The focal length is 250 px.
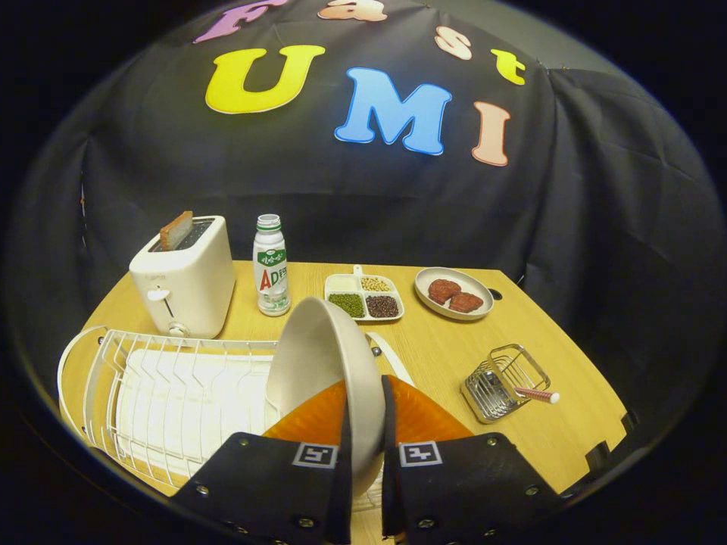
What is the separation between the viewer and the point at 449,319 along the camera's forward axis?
474 millimetres

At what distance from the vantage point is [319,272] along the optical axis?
56.9 cm

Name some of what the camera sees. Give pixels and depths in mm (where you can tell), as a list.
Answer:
- white toaster (188,281): 258 mm
- wooden worktop (547,341): 410 mm
- white wire dish rack (169,393)
- grey oval dish (469,314): 453 mm
- spoon (538,394): 187 mm
- small metal wire basket (497,379)

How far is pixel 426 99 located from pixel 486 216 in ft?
1.749

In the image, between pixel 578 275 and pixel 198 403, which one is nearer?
pixel 198 403

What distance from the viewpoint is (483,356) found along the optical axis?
37.6 cm

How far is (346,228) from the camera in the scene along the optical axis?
0.732m

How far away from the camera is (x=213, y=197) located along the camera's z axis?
56.4 centimetres

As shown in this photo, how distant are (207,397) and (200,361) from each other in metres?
0.068

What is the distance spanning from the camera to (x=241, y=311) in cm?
40.1

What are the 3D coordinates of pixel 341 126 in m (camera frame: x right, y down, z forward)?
(-0.063, -0.464, 0.570)

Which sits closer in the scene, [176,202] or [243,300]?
[243,300]

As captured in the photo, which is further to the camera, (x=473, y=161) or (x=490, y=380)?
(x=473, y=161)

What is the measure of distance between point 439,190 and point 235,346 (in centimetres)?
75.3

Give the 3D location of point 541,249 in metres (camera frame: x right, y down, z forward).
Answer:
(0.743, -0.121, 0.846)

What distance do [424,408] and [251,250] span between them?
0.697 m

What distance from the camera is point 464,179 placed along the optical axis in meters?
0.744

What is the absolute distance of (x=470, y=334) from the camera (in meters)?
0.430
